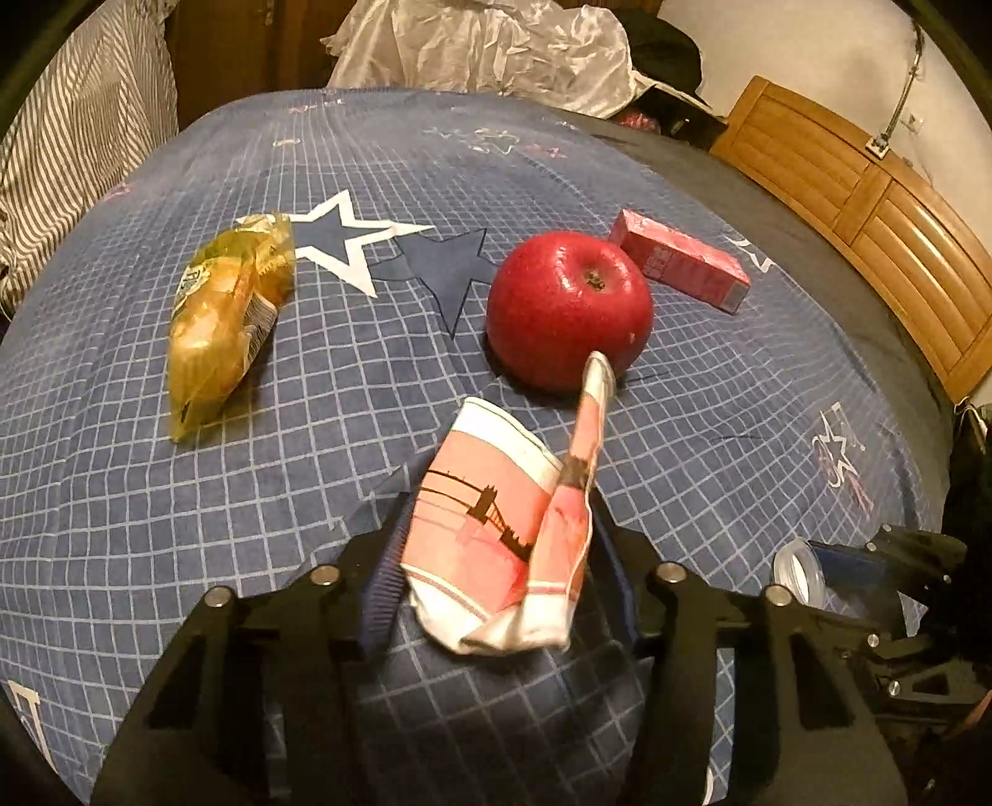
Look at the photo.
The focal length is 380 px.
Q1. Which direction, left or right, is a sideways-moving arm going if it passes over the crushed pink paper cup before the lid?
A1. Right

Q2. Should I tell a person facing the camera to turn to their right from the yellow snack wrapper to find the crushed pink paper cup?
A2. No

Q3. Does the left side of the frame lie nearer to the yellow snack wrapper than the right side does?
A3. Yes

Q4. Which appears later when sweeping across the photo from right to left, the red apple or the lid?
A4. The red apple

Q5. Reading the image from its top edge downward, does the lid come before the yellow snack wrapper?
A5. No

